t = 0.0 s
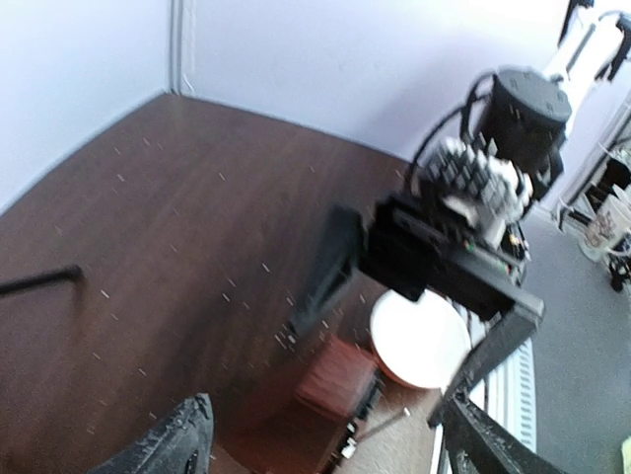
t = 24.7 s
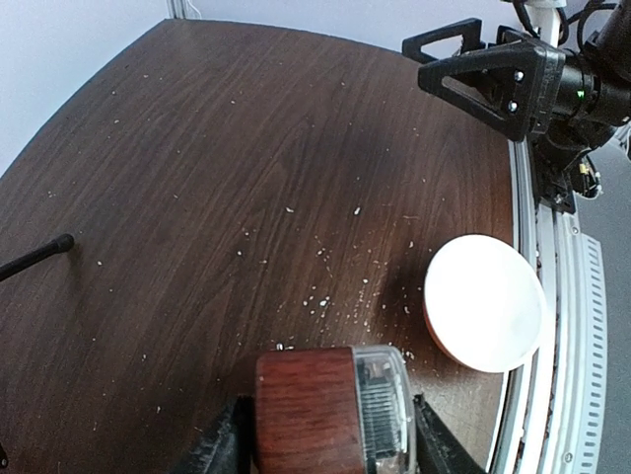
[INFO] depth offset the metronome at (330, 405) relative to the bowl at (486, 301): -8.2 in
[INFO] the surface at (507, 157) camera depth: 15.9 in
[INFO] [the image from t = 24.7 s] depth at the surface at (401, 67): 18.9 in
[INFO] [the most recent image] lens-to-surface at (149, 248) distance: 11.7 in
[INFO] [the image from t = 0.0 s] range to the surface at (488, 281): 6.6 in
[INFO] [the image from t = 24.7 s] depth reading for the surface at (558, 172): 14.8 in
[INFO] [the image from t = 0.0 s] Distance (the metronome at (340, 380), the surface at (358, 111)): 26.1 in
